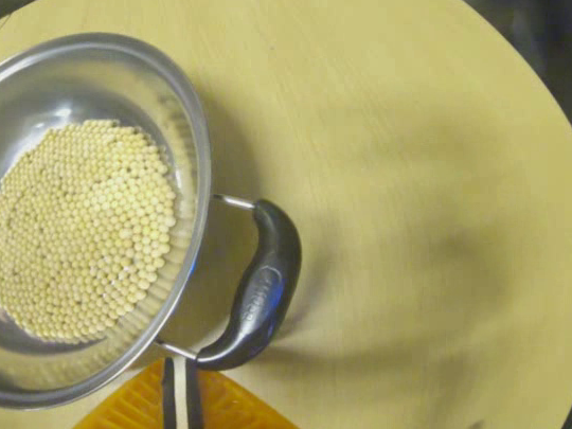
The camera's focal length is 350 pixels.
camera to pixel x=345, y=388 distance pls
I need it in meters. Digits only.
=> 0.179
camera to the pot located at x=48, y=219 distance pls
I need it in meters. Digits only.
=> 0.213
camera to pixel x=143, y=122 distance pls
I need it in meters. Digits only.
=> 0.223
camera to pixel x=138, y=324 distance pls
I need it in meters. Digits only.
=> 0.186
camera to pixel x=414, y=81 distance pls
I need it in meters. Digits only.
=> 0.251
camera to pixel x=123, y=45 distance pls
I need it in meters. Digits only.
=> 0.178
